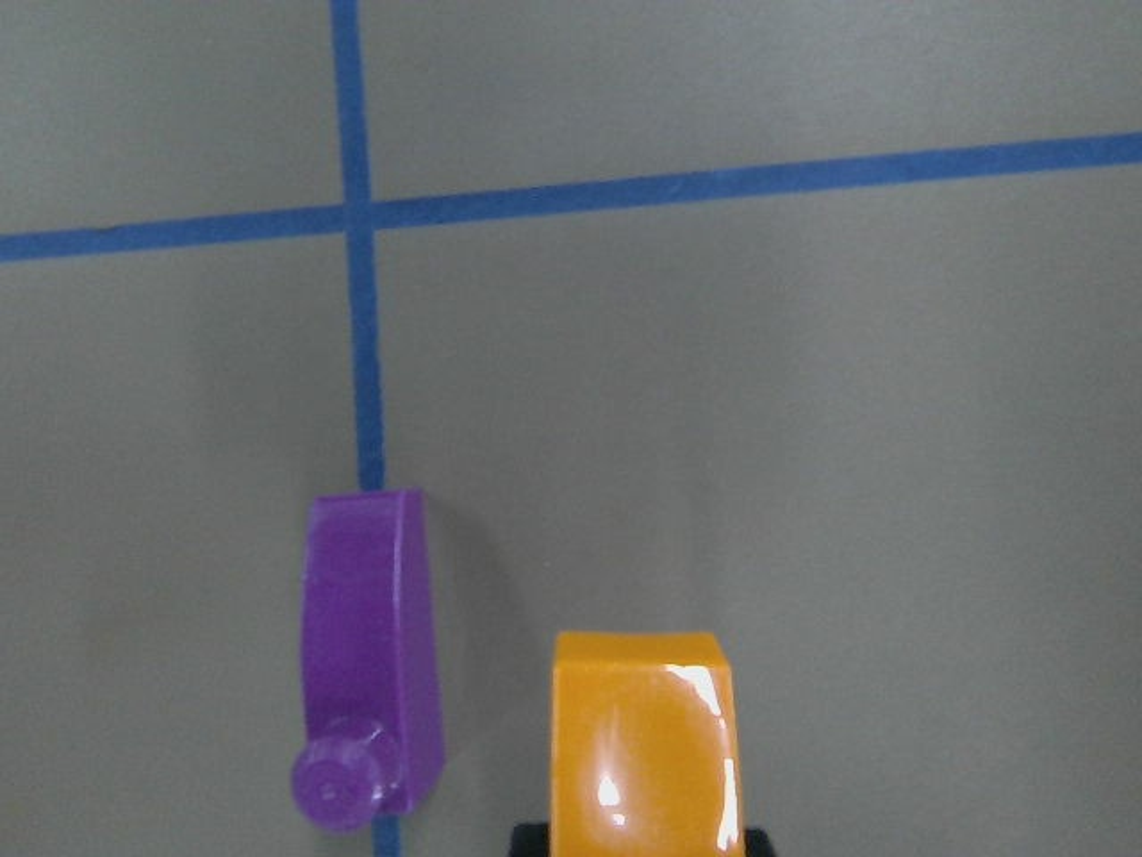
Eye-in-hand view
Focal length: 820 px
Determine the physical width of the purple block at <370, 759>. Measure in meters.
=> 0.042m.
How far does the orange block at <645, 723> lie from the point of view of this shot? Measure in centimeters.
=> 14.2cm.
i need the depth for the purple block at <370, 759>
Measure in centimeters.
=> 22.7cm.
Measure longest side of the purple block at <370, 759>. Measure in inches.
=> 3.7in.
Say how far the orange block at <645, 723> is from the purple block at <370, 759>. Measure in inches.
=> 4.6in.
